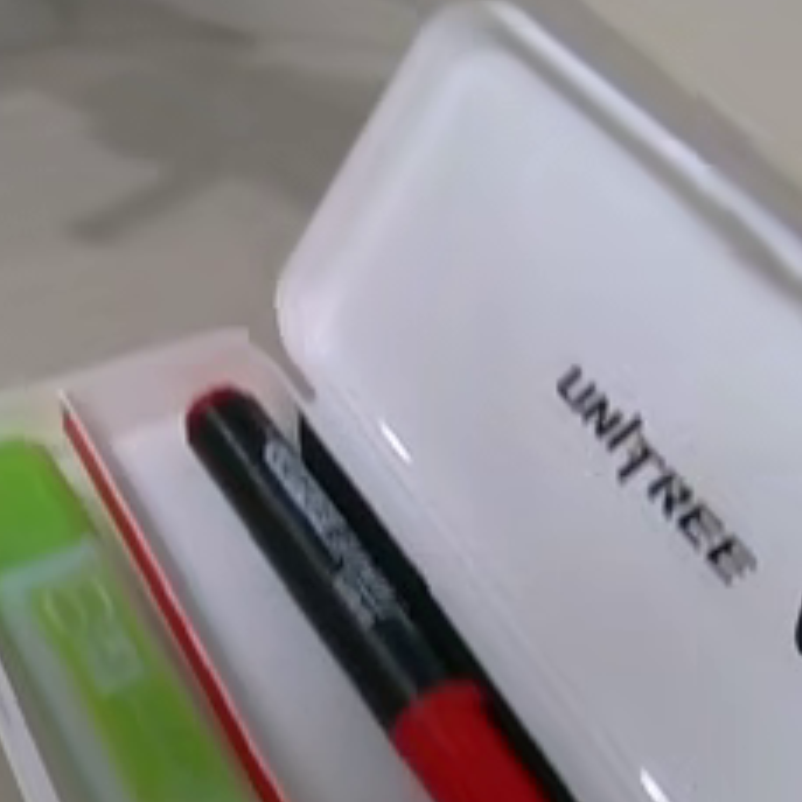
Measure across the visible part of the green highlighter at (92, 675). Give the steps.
Physical span ~ 2.7 cm
Endpoints: (42, 703), (156, 641)
Span in pixels = sqrt((156 - 42)**2 + (703 - 641)**2) = 130 px
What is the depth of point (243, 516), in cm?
30.8
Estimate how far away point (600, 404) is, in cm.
25.6
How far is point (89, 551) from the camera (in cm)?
30.3
